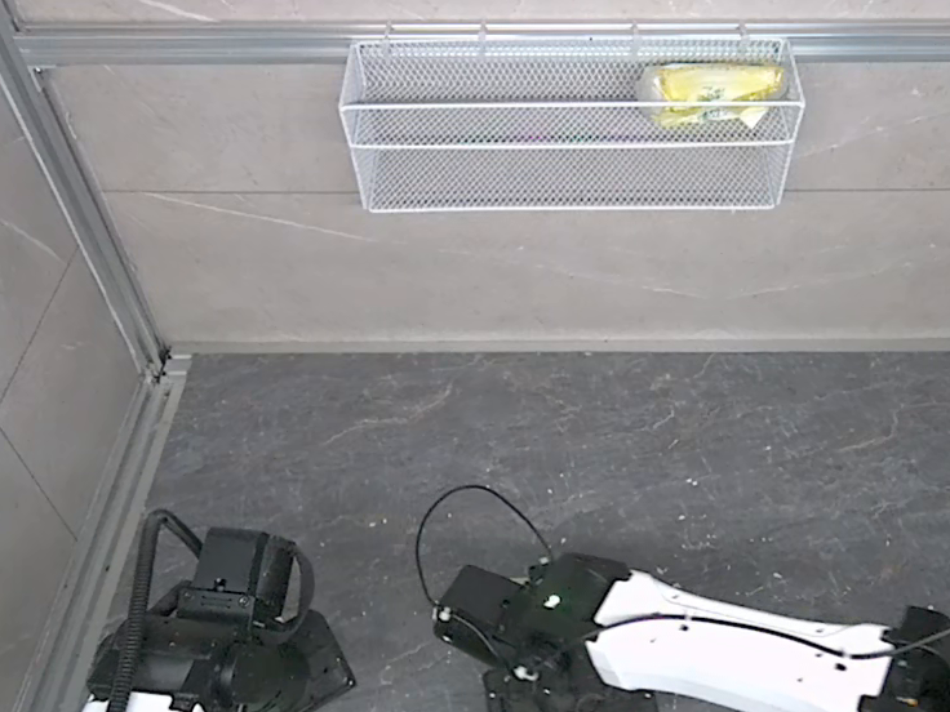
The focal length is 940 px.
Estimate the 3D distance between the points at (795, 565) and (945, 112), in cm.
51.5
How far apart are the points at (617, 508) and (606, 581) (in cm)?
45.8
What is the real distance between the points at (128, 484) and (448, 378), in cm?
40.6
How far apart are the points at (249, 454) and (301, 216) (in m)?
0.291
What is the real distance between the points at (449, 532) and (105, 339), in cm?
51.6
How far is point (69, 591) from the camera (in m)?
1.070
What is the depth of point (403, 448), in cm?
113.2
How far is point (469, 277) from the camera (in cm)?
117.9
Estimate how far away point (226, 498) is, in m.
1.090
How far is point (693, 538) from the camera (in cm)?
104.8
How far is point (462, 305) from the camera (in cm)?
122.3
